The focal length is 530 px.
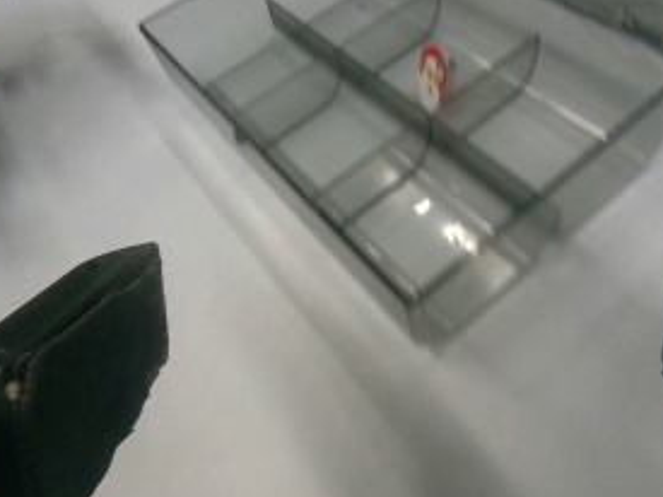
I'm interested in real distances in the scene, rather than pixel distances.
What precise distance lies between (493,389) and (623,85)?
4.74 inches

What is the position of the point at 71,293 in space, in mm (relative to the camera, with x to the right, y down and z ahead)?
(-35, 6, 72)

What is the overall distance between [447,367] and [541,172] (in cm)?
8.6

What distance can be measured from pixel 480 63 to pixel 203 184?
135 millimetres

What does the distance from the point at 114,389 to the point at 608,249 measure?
0.164 meters

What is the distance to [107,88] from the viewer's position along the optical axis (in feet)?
0.943

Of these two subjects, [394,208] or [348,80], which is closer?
[394,208]

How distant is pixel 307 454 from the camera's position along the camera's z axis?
0.541ft

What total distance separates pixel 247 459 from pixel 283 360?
0.033 meters

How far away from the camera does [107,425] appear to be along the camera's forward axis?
7.2 cm

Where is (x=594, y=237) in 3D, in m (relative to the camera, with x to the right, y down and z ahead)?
(0.093, -0.004, 0.180)

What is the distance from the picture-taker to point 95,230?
235mm

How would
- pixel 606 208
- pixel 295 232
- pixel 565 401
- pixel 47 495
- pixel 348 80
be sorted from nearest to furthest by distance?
pixel 47 495
pixel 565 401
pixel 606 208
pixel 295 232
pixel 348 80

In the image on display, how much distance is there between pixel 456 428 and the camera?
159 mm

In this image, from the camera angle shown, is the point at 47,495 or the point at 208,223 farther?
the point at 208,223

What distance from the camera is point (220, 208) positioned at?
0.225 metres

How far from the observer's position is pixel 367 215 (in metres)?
0.205

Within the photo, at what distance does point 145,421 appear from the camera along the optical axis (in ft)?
0.601

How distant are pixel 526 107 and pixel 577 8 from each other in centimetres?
4.3

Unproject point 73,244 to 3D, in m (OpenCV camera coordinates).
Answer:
(-0.111, -0.002, 0.233)

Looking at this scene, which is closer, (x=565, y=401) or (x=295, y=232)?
(x=565, y=401)

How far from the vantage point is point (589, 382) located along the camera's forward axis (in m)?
0.156

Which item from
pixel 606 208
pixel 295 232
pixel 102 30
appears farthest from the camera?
pixel 102 30
